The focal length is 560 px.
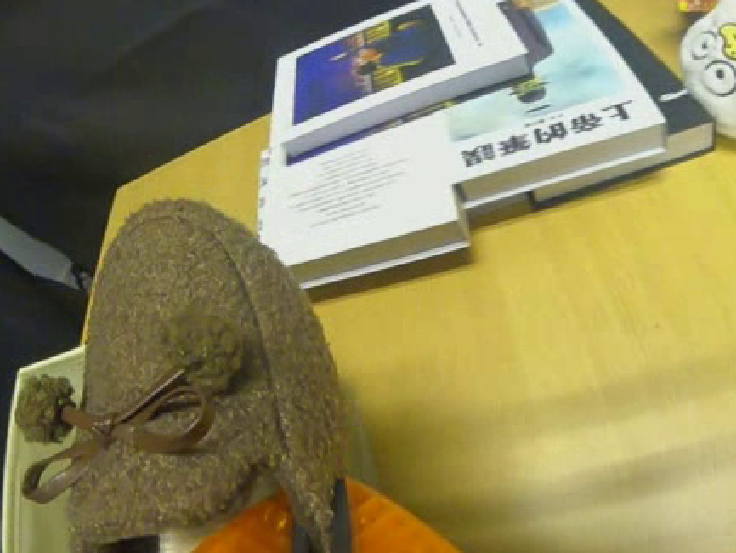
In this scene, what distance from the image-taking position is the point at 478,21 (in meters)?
0.447

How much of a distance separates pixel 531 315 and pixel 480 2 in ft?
1.101

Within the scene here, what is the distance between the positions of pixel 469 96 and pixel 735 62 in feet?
0.737

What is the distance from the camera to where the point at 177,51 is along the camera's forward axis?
66.2 cm

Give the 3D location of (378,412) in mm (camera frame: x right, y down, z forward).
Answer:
(9, 116, 403)

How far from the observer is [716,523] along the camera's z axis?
262 mm

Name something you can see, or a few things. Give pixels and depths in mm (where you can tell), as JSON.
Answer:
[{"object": "wooden table", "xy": [716, 404], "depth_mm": 300}, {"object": "brown fuzzy shoe", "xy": [215, 353]}]

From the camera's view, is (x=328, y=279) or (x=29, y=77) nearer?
(x=328, y=279)

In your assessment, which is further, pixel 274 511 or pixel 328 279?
pixel 328 279

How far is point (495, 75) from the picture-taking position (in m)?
0.420

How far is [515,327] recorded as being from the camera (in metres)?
0.391

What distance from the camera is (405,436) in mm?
384

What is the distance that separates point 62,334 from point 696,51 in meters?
1.097

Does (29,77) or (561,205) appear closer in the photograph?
(561,205)

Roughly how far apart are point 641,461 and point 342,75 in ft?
1.432

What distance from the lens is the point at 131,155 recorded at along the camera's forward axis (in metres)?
0.802

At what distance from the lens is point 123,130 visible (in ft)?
2.487

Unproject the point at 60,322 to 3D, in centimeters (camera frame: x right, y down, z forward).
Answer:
(-59.3, 10.4, 96.1)
